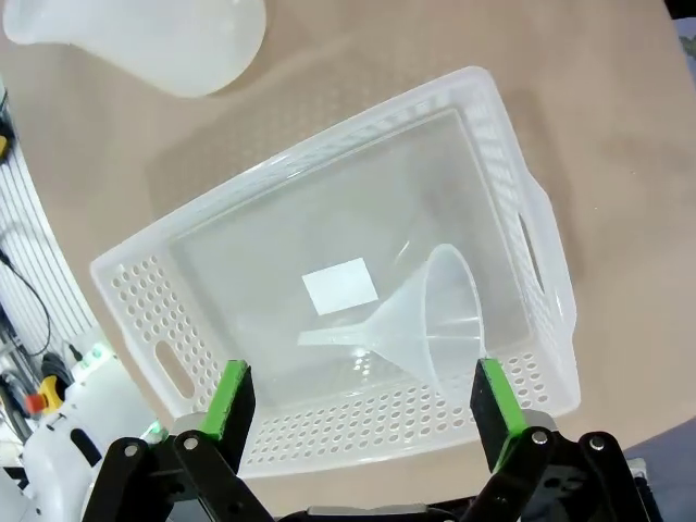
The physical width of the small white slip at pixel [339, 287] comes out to 1.4 in.
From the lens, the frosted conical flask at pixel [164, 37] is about 9.8 in away.
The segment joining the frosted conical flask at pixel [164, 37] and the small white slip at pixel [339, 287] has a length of 9.7 in.
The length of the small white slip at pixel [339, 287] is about 2.0 in.
